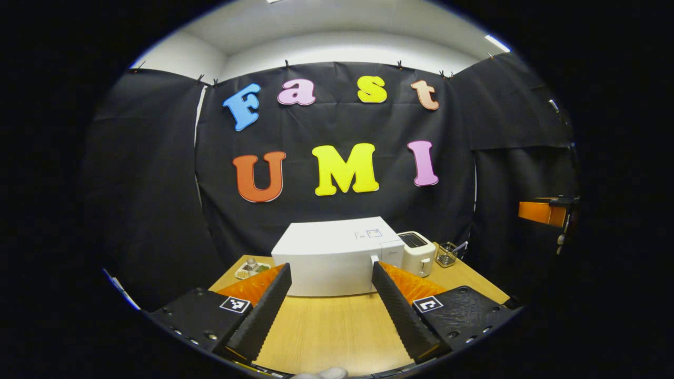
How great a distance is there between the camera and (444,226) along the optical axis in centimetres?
87.9

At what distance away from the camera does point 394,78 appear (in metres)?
0.839

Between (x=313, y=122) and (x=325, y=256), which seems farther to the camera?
(x=313, y=122)

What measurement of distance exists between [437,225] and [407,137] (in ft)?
2.067

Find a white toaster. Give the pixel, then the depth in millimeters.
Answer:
(417,253), 488 millimeters

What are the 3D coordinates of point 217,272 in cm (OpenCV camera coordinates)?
(-73.1, 57.0, 74.0)

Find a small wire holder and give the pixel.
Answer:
(446,253)

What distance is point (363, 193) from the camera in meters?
0.882

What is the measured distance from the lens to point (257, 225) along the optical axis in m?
0.826

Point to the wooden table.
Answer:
(326, 331)

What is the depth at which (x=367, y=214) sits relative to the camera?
88.1 cm

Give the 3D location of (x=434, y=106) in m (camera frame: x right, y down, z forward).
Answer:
(0.640, -0.631, 0.813)

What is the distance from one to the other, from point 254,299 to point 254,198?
83.5 cm

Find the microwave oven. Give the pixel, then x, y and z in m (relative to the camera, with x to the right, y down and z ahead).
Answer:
(337, 258), at (0.008, 0.205, 0.428)

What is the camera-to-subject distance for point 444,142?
0.835m

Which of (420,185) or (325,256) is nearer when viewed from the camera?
(325,256)

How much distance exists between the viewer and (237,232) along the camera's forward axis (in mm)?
811

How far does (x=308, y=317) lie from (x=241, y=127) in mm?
1047

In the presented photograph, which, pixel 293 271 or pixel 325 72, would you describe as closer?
pixel 293 271

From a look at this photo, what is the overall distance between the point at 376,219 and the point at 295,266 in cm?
37.3

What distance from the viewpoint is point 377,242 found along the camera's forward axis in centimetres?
45.3
